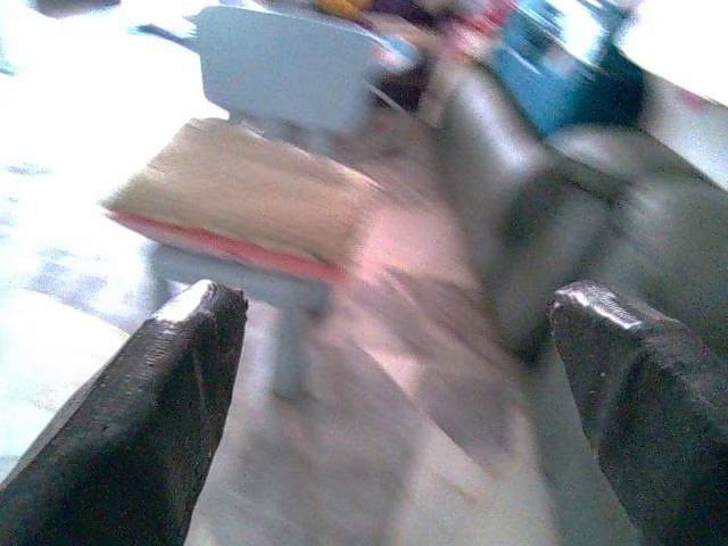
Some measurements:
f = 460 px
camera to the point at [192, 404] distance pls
7.4cm
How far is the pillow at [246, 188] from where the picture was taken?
82.0cm
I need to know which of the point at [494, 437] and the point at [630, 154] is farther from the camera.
The point at [494, 437]
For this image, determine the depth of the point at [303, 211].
80.3cm
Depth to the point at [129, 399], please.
6.1cm
